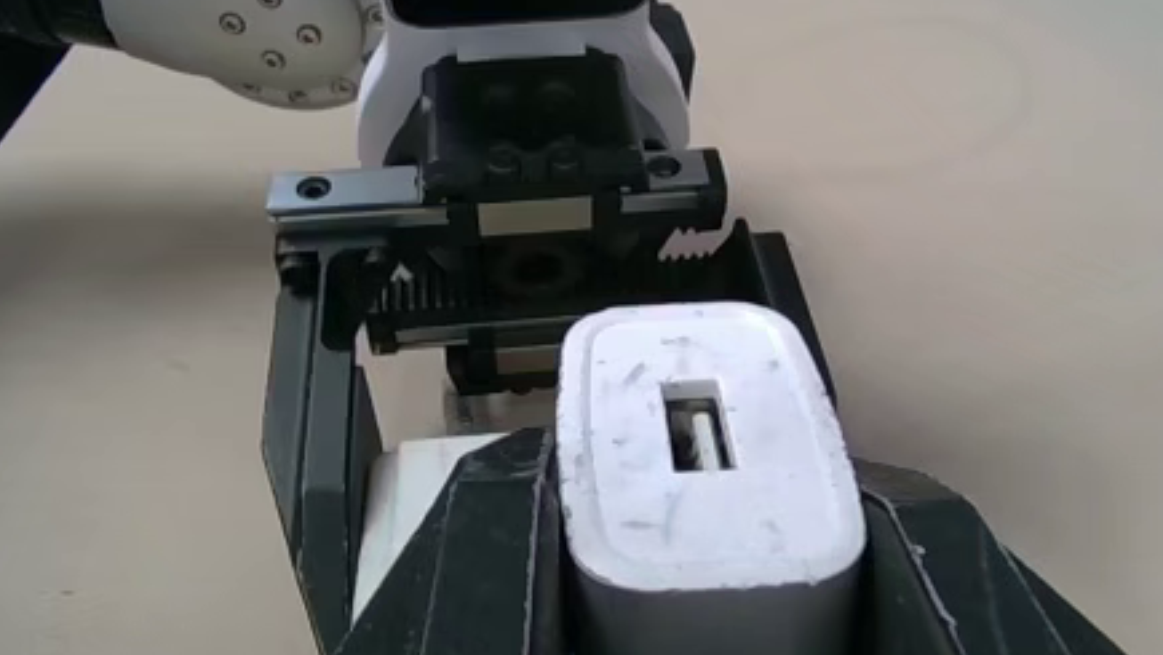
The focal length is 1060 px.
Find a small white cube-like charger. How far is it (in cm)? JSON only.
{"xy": [715, 533], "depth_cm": 7.6}
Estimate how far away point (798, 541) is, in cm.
7.5
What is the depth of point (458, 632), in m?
0.066
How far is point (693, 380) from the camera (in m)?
0.089
